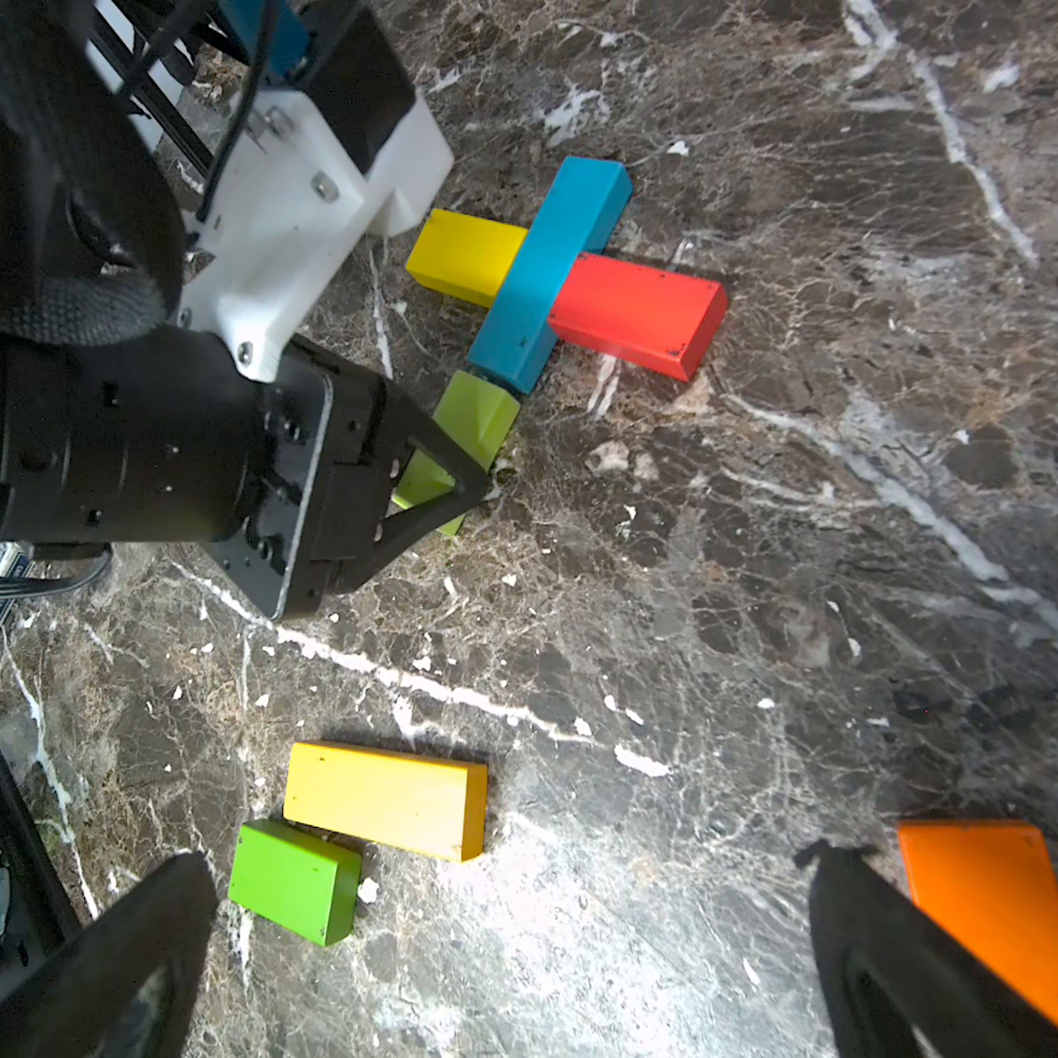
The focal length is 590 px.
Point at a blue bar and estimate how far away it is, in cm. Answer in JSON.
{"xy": [586, 200], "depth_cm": 23.8}
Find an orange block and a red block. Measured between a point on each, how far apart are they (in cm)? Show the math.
Orange block: pixel (979, 872), depth ≈ 14.1 cm
Red block: pixel (639, 314), depth ≈ 21.6 cm
Difference in the image plane ≈ 16.3 cm
Depth difference = 21.6 − 14.1 = 7.5 cm
Distance = √(difference in the image plane² + depth difference²) = √(16.3² + 7.5²) = 17.9 cm
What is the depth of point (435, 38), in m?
0.333
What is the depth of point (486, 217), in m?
0.284
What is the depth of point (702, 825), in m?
0.185
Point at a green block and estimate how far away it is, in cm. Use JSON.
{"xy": [292, 872], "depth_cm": 24.2}
